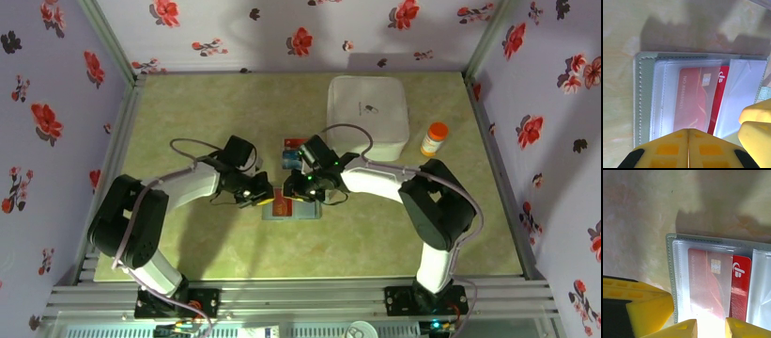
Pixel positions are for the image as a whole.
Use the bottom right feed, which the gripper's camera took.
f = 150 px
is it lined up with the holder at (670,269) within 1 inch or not No.
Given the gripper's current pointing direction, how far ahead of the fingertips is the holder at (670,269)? Approx. 7.0 centimetres.
